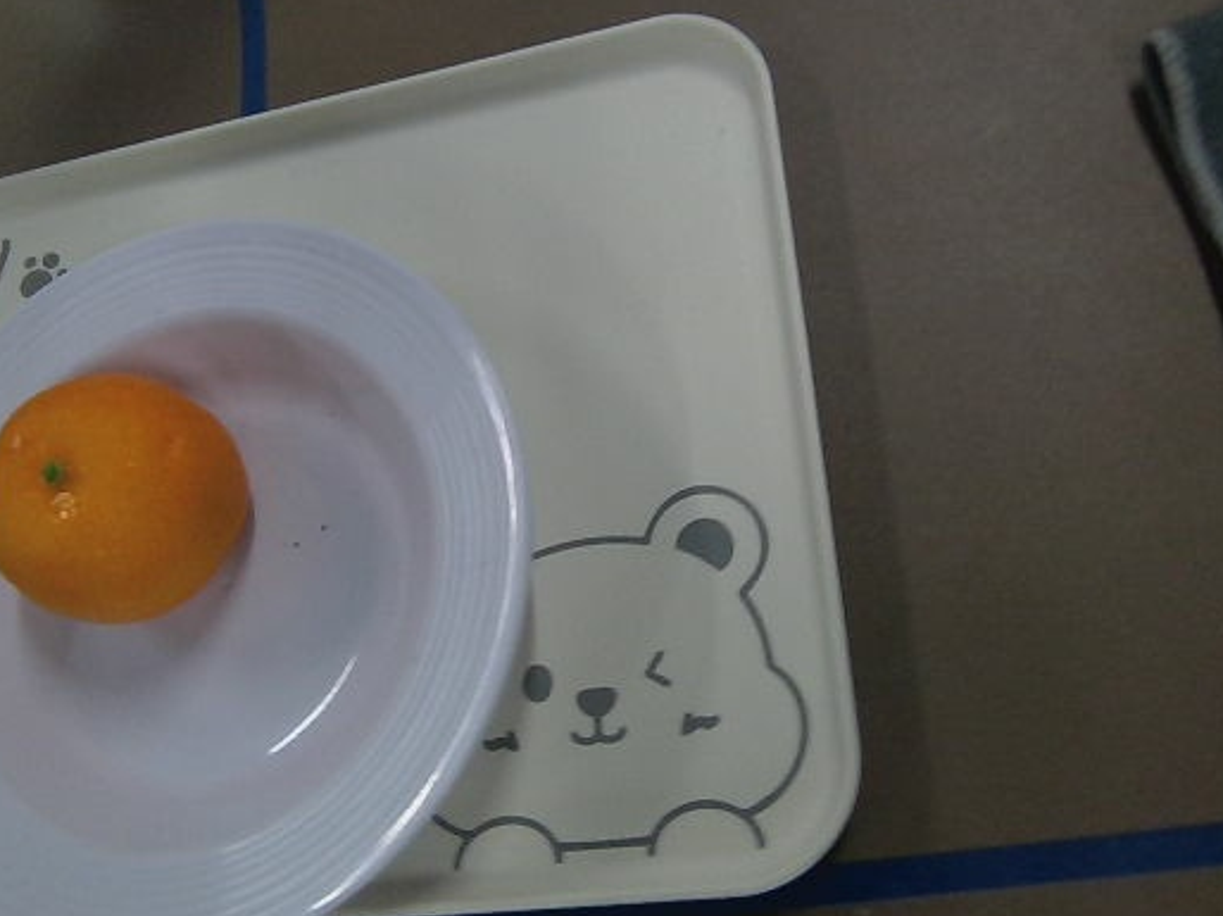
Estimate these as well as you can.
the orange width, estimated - 73 mm
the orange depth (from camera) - 306 mm
